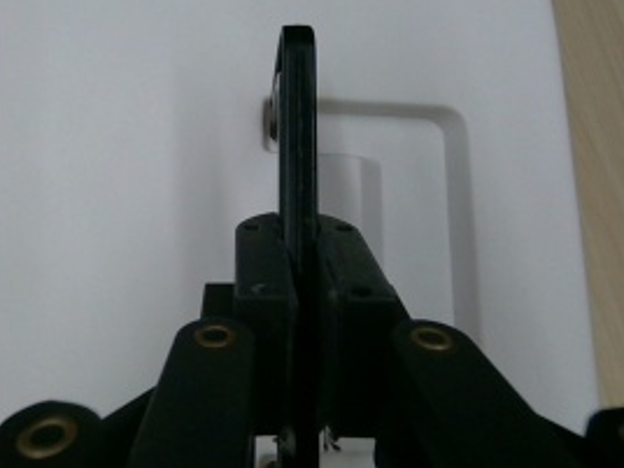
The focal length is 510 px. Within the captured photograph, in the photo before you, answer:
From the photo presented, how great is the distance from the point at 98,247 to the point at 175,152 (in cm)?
3.2

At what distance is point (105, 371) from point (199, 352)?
0.187 ft

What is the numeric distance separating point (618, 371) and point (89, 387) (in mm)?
379

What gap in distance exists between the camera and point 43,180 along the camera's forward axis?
0.124 m

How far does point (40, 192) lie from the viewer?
0.402 feet

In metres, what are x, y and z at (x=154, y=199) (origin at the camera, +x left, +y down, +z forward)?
(0.040, -0.009, 0.126)

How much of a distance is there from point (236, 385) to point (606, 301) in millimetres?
397

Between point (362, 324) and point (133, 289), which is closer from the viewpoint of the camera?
point (362, 324)

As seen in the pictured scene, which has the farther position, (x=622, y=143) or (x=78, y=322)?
(x=622, y=143)

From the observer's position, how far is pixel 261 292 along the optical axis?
0.255ft

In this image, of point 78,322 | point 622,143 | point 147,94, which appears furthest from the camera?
point 622,143

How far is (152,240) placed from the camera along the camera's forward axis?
4.81 inches

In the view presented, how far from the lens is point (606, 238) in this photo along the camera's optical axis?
406 mm

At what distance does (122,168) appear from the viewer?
127 mm

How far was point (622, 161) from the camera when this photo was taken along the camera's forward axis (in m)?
0.427

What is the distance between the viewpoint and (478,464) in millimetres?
52

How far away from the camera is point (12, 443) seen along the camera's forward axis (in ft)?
0.169

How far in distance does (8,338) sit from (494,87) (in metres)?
0.159

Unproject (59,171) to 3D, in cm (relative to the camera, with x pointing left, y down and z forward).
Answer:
(6.6, -1.6, 12.5)

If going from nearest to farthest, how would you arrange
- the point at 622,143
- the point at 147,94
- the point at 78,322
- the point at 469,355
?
the point at 469,355, the point at 78,322, the point at 147,94, the point at 622,143

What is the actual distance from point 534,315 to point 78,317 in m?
0.115

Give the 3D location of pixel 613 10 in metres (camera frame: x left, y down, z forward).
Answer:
(-0.258, -0.194, 0.469)
